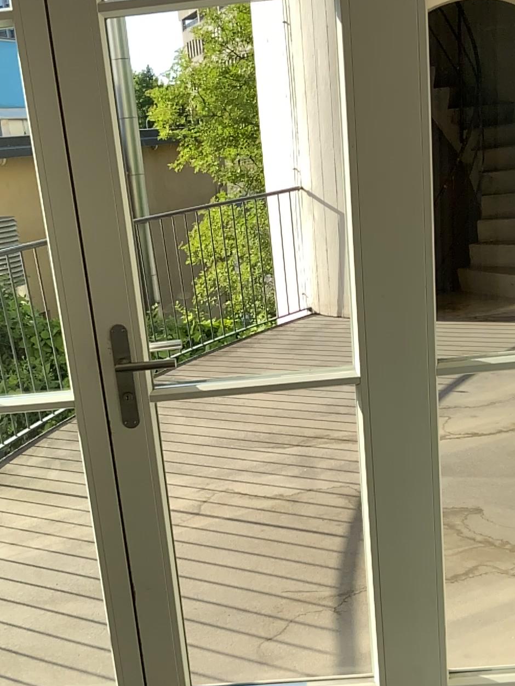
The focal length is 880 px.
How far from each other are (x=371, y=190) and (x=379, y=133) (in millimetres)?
111

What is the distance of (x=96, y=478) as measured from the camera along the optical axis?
194 centimetres

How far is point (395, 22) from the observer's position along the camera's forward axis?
1740 millimetres

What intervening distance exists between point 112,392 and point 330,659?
1.23 meters

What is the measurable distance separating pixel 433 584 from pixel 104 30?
1.39 meters

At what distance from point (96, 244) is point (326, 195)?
19.1 inches

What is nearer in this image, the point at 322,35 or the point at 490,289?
the point at 322,35

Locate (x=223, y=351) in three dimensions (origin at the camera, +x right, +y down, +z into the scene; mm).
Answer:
(-81, 20, 2072)

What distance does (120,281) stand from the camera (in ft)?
6.06

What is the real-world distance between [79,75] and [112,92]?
0.07 metres

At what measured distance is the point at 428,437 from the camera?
75.6 inches

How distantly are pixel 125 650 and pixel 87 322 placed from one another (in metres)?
0.80

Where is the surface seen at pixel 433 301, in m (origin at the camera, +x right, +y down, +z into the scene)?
(0.38, -0.09, 1.93)

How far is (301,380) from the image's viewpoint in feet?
6.21

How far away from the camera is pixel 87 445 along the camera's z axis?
1932mm

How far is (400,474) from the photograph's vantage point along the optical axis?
1.92 m

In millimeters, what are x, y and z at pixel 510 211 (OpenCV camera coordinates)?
(1219, -629, 4330)

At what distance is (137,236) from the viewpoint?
6.12 ft

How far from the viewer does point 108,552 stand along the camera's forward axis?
198cm
